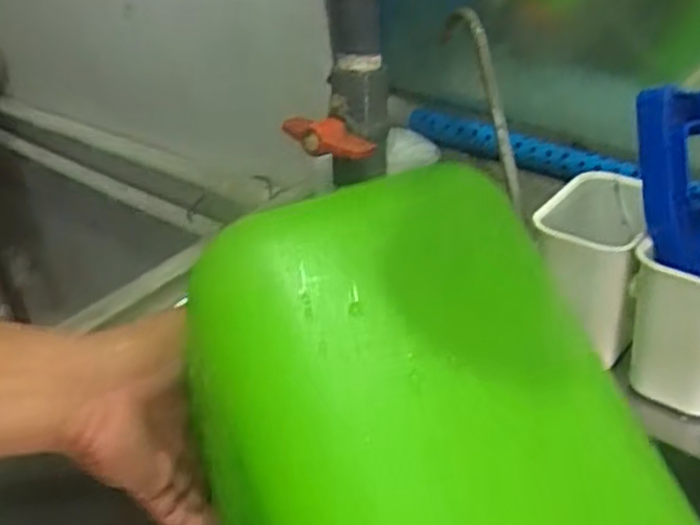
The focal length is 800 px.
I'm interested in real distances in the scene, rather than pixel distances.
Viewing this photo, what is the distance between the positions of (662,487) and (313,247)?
176mm

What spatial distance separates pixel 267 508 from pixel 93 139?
3.219 feet

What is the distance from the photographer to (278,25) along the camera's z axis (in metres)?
0.804

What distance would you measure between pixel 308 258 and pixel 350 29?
0.326 m

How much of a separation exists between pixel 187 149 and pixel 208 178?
0.153 feet

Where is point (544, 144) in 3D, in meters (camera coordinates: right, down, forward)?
(0.157, -0.095, 0.640)

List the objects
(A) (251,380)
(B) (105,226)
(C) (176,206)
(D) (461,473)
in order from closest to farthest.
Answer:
1. (D) (461,473)
2. (A) (251,380)
3. (C) (176,206)
4. (B) (105,226)

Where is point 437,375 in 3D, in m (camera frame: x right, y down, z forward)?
(0.035, 0.045, 0.318)

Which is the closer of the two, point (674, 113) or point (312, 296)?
point (312, 296)

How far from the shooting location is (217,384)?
351 mm

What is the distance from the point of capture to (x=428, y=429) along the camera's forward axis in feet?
1.012

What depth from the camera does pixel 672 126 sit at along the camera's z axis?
47.0 centimetres

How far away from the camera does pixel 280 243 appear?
0.337 metres

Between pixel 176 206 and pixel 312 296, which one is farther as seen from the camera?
pixel 176 206

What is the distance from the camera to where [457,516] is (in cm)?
29.5

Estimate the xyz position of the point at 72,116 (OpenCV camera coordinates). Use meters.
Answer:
(-0.420, -0.221, 1.216)

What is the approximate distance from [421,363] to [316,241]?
0.068 meters

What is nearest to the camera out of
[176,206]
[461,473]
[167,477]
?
[461,473]

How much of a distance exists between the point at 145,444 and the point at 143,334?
57 millimetres

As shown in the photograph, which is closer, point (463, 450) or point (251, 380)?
point (463, 450)

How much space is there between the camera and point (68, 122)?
123.0 centimetres

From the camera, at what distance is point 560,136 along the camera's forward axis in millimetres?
667

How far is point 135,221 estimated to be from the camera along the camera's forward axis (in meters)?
1.239
